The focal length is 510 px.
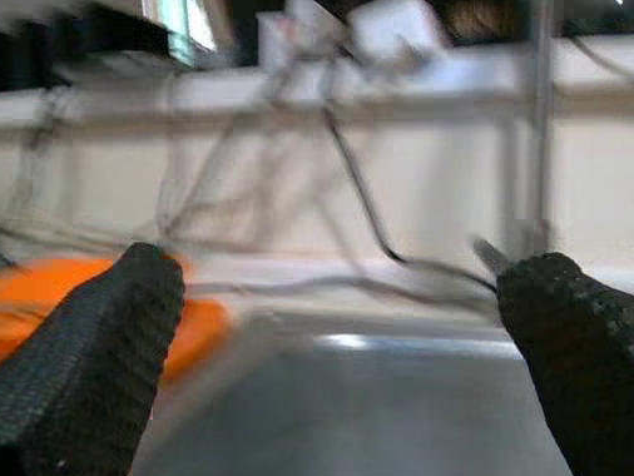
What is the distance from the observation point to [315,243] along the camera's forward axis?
0.543m

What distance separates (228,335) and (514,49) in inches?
13.55

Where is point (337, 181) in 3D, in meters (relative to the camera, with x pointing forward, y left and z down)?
(0.518, -0.020, -0.059)

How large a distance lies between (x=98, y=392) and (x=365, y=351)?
368 millimetres

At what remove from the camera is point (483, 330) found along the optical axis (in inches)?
16.19

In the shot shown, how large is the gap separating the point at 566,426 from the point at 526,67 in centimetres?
40.9

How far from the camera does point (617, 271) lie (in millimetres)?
457

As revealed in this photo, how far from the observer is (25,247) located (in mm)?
664

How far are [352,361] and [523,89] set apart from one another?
0.277m

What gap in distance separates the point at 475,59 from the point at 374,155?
12.8cm

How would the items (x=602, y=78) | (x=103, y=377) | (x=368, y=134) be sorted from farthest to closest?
(x=368, y=134) → (x=602, y=78) → (x=103, y=377)

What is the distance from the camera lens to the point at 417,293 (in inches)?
19.48

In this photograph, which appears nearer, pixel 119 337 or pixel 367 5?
pixel 119 337

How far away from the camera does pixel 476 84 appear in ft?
1.444

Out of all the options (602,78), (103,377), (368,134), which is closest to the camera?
(103,377)

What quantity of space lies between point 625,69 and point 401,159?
198 mm

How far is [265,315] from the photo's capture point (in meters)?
0.465

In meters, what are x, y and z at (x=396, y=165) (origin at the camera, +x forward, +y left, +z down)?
(0.496, -0.078, -0.071)

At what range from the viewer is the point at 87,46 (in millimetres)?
613

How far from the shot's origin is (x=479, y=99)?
0.462 meters

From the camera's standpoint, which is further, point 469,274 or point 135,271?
point 469,274

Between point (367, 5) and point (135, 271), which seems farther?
point (367, 5)

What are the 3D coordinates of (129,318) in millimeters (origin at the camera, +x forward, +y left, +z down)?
(75, 28, 12)
